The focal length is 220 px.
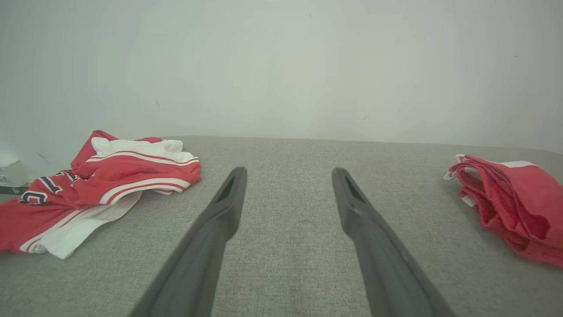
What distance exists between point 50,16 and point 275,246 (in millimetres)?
767

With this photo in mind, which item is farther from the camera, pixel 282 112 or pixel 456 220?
pixel 282 112

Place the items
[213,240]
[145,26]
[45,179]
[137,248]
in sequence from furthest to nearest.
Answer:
[145,26] > [45,179] > [137,248] > [213,240]

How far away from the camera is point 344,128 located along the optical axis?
0.629 m

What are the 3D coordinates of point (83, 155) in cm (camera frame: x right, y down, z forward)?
(-29.7, 0.6, 31.5)

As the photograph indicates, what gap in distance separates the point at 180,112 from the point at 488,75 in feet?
2.781

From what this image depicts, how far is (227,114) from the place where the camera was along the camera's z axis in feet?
2.004

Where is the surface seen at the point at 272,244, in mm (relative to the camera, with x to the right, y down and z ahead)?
(-8, 92, 213)

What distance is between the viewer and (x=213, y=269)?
68mm

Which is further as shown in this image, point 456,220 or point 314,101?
point 314,101

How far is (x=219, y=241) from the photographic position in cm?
7.4

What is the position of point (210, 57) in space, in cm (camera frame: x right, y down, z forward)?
(-17.7, -23.7, 54.3)

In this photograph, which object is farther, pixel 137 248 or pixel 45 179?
pixel 45 179

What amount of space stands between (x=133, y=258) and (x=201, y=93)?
467mm

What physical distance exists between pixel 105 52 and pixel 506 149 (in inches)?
37.56

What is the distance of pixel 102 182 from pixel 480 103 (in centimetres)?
86.2

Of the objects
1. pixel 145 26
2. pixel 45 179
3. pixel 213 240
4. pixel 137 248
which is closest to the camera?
pixel 213 240

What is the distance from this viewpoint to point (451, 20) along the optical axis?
0.502 metres

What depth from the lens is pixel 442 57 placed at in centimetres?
54.0

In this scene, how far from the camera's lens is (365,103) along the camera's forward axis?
1.952 feet

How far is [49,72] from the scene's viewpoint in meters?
0.560

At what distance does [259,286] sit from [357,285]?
0.272ft

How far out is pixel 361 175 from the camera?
316mm
